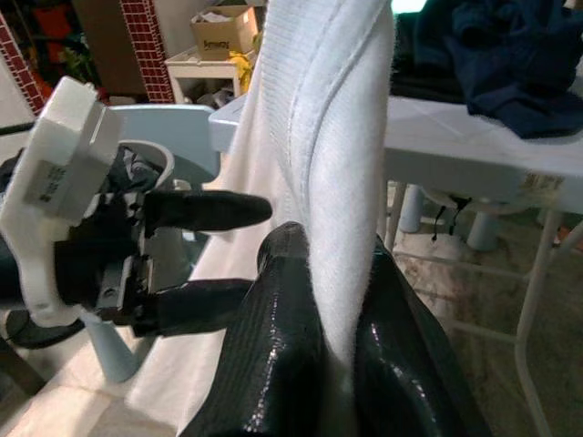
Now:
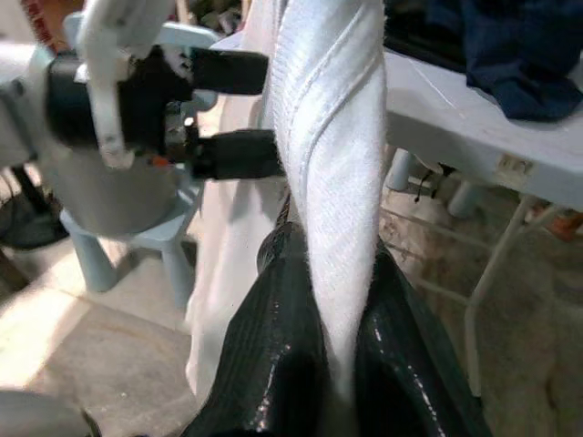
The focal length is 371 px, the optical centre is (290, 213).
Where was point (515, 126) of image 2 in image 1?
[531, 144]
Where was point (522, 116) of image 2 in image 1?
[535, 134]
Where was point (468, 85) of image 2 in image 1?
[470, 113]
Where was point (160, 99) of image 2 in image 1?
moved
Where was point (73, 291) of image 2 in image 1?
[91, 386]
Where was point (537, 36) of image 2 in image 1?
[529, 57]
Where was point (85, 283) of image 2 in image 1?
[103, 375]
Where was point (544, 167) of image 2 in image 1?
[573, 180]
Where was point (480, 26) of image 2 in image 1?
[469, 57]
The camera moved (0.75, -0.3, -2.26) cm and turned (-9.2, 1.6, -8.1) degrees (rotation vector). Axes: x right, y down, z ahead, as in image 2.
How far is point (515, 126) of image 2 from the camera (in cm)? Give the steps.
Same point in image 1: (531, 144)
Lens distortion: small
Corrected for the turn = (531, 144) rotated by (9.2, -1.6, 8.1) degrees = (536, 117)
Parallax in x = 536 - 515 = 21 px
Pixels from centre = 536 - 290 = 246 px
Depth = (focal length * move right - pixels from centre * move ahead) / parallax = (371 * 0.75 - 246 * (-2.26)) / 21 = (278.25 - (-555.96)) / 21 = 834.21 / 21 = 39.7 cm
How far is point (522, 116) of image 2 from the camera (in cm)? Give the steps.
Same point in image 1: (535, 134)
Lens distortion: small
Corrected for the turn = (535, 134) rotated by (9.2, -1.6, 8.1) degrees = (543, 108)
Parallax in x = 543 - 522 = 21 px
Pixels from centre = 543 - 290 = 253 px
Depth = (focal length * move right - pixels from centre * move ahead) / parallax = (371 * 0.75 - 253 * (-2.26)) / 21 = (278.25 - (-571.78)) / 21 = 850.03 / 21 = 40.5 cm
